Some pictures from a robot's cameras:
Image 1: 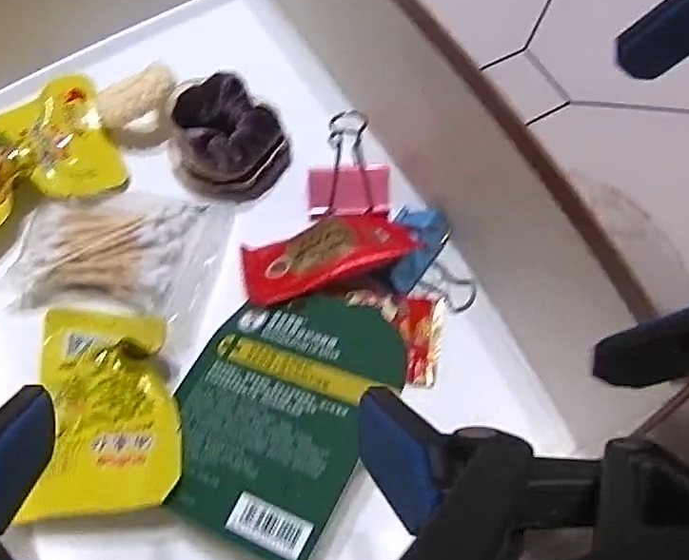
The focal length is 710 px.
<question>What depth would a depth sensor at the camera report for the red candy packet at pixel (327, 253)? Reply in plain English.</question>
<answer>Depth: 31.4 centimetres.</answer>
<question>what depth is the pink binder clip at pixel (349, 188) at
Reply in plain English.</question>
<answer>34.4 centimetres, roughly.</answer>
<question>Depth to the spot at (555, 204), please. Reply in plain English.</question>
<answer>Around 23.9 centimetres.</answer>
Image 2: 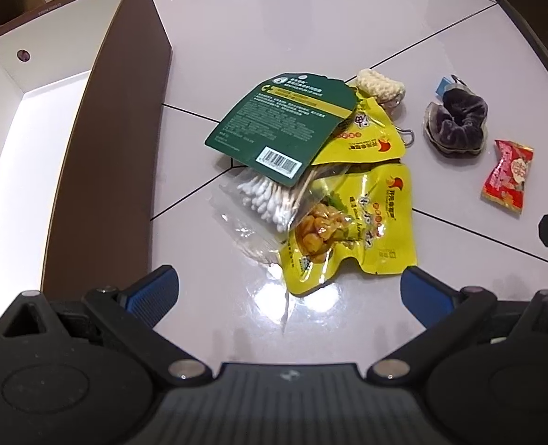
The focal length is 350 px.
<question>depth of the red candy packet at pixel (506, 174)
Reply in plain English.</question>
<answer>Looks like 24.3 centimetres.</answer>
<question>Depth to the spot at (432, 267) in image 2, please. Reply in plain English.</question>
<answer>The depth is 24.0 centimetres.</answer>
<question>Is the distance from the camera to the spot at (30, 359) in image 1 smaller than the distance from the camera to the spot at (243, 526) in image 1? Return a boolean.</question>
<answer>False</answer>
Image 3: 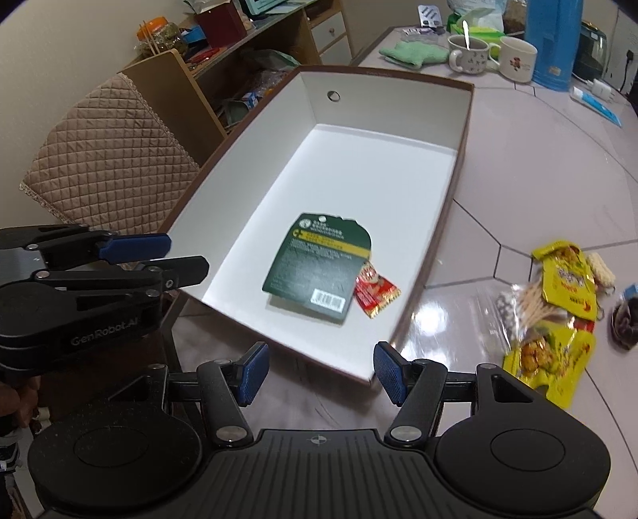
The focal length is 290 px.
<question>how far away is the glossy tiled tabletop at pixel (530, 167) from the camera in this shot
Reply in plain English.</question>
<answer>Depth: 32.7 centimetres.</answer>
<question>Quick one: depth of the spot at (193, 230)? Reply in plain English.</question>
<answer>It's about 30.9 centimetres away.</answer>
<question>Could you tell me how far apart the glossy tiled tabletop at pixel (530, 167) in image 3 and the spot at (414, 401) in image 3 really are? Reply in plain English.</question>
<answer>Roughly 42.5 centimetres.</answer>
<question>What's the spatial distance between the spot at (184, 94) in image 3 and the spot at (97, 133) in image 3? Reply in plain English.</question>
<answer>It comes to 26.7 centimetres.</answer>
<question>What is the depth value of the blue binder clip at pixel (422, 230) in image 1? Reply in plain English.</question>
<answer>Roughly 33.5 centimetres.</answer>
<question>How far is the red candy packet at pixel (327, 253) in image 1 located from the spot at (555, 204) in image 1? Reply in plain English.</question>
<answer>Straight line: 11.2 centimetres.</answer>
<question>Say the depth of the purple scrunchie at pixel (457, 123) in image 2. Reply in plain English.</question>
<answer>About 25.7 centimetres from the camera.</answer>
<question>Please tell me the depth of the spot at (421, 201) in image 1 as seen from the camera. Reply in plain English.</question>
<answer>The camera is 35.5 centimetres from the spot at (421, 201) in image 1.</answer>
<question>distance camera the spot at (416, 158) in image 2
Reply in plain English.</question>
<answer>Estimated at 27.6 centimetres.</answer>
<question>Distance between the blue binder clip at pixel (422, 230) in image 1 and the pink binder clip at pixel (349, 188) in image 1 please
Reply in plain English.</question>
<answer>Close to 4.1 centimetres.</answer>
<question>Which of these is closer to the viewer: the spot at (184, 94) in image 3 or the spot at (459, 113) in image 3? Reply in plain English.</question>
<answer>Pretty sure it's the spot at (459, 113) in image 3.</answer>
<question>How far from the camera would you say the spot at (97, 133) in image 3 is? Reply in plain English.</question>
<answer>The depth is 57.0 centimetres.</answer>
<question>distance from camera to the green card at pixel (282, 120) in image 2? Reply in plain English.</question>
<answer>Approximately 25.9 centimetres.</answer>
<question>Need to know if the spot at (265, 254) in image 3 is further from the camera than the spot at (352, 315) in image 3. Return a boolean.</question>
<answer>True</answer>
